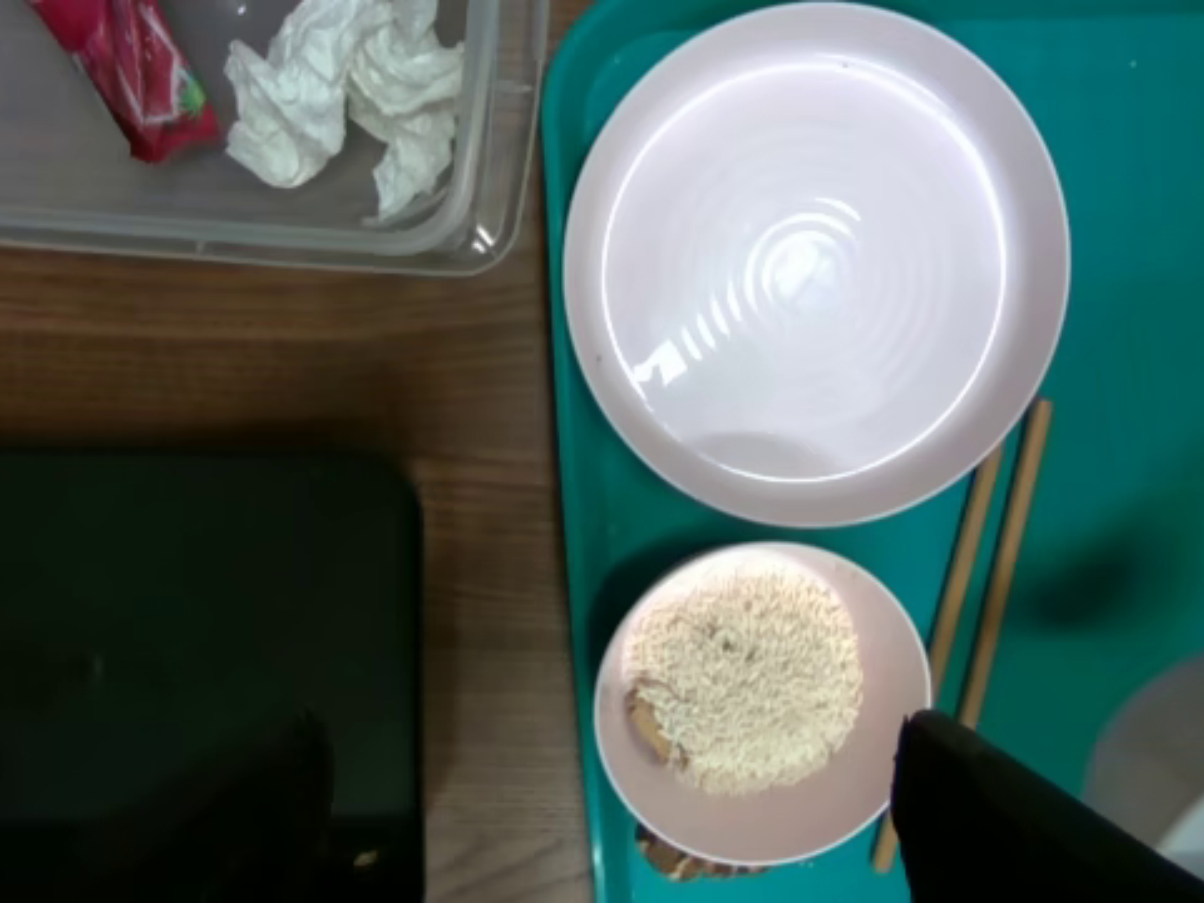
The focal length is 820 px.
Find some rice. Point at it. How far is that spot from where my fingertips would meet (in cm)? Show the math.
Where the fingertips would meet: pixel (608, 742), depth ≈ 9.5 cm
Rice: pixel (746, 643), depth ≈ 31.2 cm
Forward = object depth − fingertip depth = 31.2 − 9.5 = 21.7 cm
Right of the fingertips ≈ 5.0 cm
Down from the fingertips ≈ 3.9 cm
Straight-line distance = √(forward² + right² + down²) = √(21.7² + 5.0² + 3.9²) = 22.6 cm
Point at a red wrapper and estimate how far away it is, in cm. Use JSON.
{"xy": [116, 38], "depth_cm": 25.4}
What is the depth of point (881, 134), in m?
0.297
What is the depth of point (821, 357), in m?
0.312
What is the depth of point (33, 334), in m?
0.297
